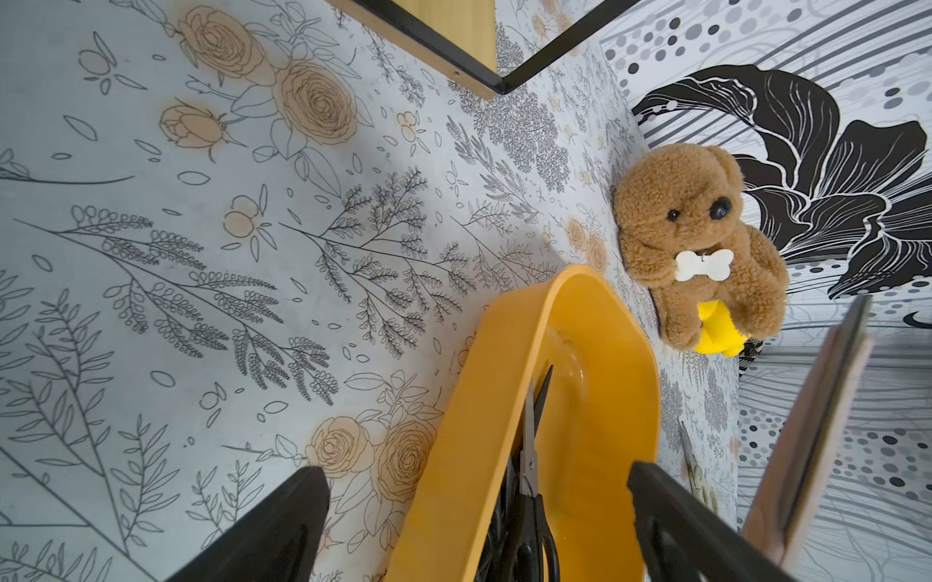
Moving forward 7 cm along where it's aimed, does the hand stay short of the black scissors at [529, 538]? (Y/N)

N

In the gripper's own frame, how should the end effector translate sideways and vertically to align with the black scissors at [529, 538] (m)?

Right by 0.033 m, then down by 0.117 m

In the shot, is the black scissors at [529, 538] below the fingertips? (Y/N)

Y

